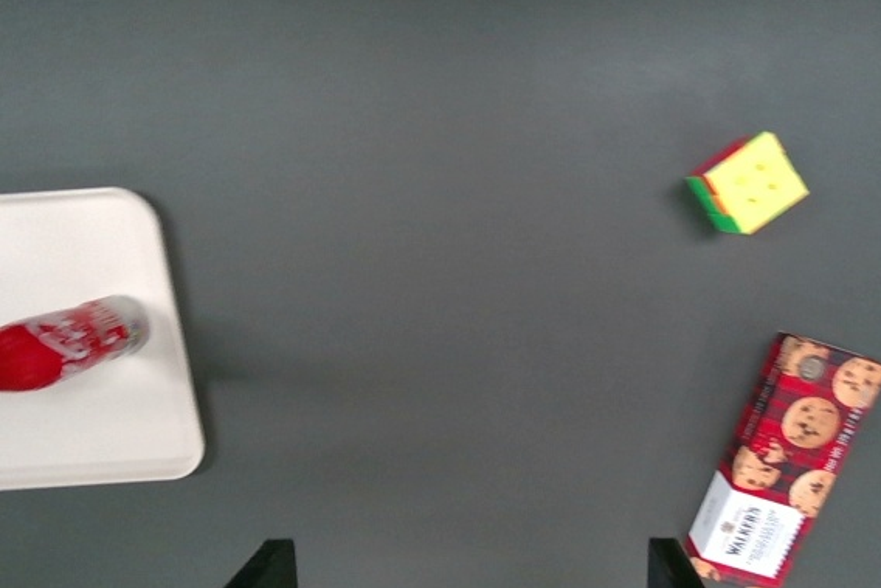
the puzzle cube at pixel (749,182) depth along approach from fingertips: 31.8 cm.
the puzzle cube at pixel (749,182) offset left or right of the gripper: Right by 19.5 cm.
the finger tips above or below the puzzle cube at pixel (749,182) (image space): Below.
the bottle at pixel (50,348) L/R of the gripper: Left.
